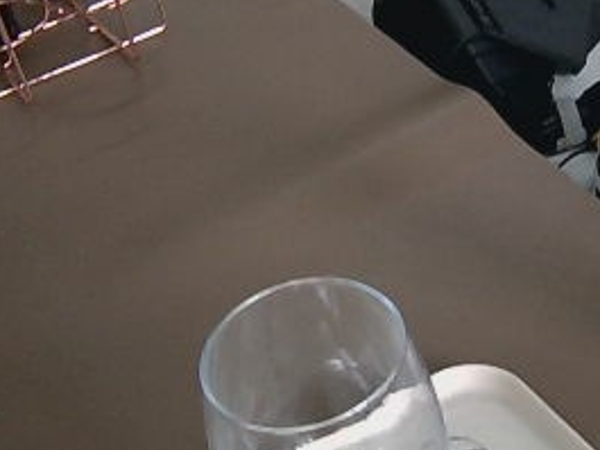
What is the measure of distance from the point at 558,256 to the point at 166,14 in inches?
18.52

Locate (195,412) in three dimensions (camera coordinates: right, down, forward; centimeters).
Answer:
(-5.5, 10.1, 58.0)

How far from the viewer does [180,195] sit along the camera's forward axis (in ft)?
2.40

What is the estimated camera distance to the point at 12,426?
60.2cm

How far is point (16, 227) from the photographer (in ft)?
2.43

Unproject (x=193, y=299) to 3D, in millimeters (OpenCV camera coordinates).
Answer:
(-63, 45, 650)

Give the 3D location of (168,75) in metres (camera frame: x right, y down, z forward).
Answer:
(-0.103, -0.119, 0.858)

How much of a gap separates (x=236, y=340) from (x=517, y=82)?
1.773 feet

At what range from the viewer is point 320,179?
71.5 cm

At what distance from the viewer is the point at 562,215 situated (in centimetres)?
63.6

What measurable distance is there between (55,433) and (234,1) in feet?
1.55

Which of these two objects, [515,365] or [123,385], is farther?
[123,385]

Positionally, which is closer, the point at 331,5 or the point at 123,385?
the point at 123,385

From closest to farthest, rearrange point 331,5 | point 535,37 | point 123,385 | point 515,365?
1. point 515,365
2. point 123,385
3. point 535,37
4. point 331,5

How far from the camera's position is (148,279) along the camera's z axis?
67.3 cm

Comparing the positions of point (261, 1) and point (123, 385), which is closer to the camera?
point (123, 385)

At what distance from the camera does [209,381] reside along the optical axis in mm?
323

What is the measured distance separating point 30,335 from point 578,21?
0.48 meters

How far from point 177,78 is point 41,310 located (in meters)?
0.26

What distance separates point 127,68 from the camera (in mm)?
877

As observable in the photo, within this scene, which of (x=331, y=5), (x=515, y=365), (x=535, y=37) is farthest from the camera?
(x=331, y=5)

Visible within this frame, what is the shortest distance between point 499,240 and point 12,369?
0.963 feet

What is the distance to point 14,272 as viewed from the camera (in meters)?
0.70
